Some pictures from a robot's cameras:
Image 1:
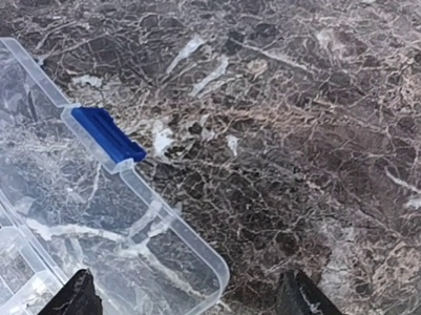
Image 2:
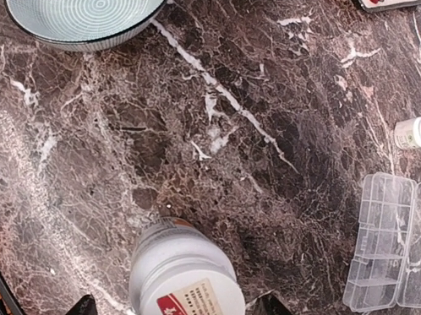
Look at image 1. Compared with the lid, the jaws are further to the right in the image.
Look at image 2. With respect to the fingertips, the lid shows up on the right side of the frame.
